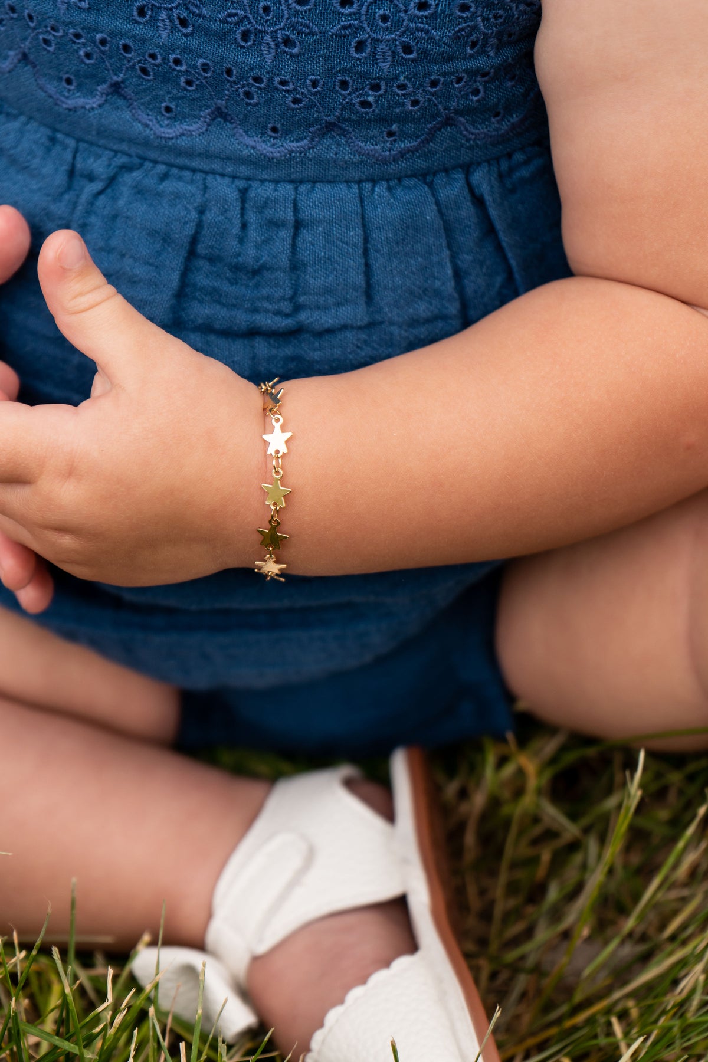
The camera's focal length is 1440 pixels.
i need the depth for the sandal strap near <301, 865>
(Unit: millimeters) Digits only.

348

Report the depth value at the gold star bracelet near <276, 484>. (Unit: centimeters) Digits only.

29.3

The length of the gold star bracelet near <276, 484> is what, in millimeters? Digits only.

41

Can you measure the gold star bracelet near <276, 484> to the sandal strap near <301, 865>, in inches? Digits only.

4.2

